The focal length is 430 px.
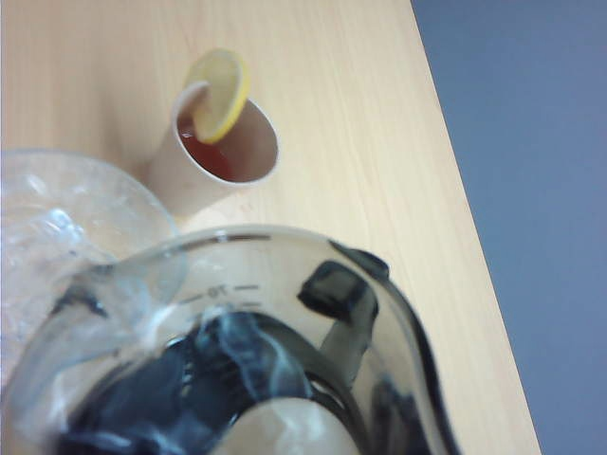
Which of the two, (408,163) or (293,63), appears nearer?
(293,63)

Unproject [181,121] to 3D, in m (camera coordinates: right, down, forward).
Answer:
(-0.088, -0.072, 0.300)

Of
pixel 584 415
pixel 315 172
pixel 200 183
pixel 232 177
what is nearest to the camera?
pixel 200 183

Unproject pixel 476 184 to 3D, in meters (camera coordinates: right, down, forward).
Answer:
(0.236, -0.059, 0.610)

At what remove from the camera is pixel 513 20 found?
564mm

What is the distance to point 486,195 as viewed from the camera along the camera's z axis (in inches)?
23.61

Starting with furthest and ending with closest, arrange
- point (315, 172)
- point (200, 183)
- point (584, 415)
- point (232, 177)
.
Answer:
1. point (584, 415)
2. point (315, 172)
3. point (232, 177)
4. point (200, 183)

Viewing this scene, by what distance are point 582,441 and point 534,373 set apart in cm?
8.8

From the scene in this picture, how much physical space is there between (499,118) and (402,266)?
260 millimetres

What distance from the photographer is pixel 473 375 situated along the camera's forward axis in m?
0.508

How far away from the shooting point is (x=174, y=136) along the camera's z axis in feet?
0.864

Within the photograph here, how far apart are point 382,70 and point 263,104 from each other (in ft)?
0.743

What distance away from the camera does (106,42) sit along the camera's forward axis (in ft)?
1.170

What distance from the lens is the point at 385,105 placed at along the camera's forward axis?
22.32 inches

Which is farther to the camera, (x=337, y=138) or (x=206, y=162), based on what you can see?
(x=337, y=138)

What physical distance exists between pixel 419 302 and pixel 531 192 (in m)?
0.214

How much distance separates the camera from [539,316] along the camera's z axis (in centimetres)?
54.7

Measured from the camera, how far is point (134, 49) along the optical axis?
37.0 cm

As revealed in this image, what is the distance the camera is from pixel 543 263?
0.543 metres

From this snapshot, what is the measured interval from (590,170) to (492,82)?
17.5 cm

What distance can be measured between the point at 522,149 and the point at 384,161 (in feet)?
0.611

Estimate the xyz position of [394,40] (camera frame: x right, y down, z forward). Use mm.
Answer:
(124, -271, 630)
